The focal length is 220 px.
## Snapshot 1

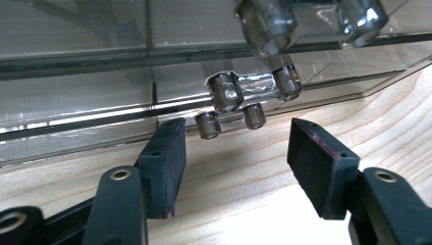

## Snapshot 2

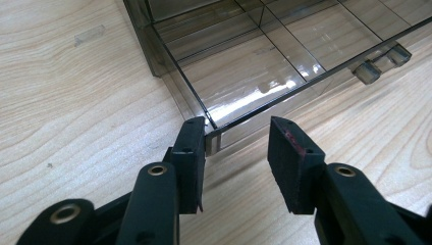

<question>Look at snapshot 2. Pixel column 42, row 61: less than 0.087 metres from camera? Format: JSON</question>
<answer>{"answer": false}</answer>
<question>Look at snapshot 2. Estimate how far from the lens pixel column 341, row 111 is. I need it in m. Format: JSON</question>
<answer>{"answer_m": 0.219}</answer>
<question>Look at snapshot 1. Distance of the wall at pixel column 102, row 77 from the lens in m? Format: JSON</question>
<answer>{"answer_m": 0.065}</answer>
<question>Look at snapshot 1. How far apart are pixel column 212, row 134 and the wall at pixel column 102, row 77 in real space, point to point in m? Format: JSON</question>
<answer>{"answer_m": 0.050}</answer>
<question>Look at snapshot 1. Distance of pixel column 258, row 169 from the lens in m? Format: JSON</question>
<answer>{"answer_m": 0.168}</answer>
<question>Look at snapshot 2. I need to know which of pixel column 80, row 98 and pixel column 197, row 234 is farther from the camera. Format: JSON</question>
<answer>{"answer": "pixel column 80, row 98"}</answer>
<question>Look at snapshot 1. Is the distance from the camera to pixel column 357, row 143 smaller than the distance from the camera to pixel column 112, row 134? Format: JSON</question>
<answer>{"answer": false}</answer>
